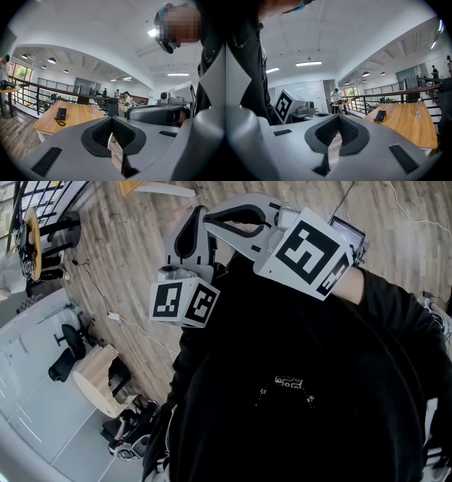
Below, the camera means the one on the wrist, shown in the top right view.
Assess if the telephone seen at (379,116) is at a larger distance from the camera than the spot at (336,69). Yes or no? No.
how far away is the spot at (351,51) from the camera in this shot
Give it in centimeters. 208.9
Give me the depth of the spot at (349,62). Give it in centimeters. 237.8
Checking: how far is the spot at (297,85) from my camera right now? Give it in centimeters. 282.2
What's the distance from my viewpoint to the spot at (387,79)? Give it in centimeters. 497.2
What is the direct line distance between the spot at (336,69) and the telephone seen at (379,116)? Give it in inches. 154.8
